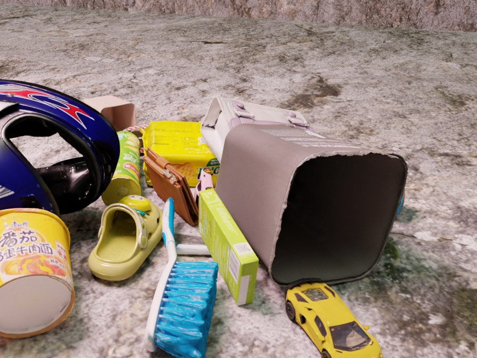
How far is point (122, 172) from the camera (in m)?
0.918
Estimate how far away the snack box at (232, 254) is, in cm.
70.3
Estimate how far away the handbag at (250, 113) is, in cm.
92.4
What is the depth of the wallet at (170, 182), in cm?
86.0
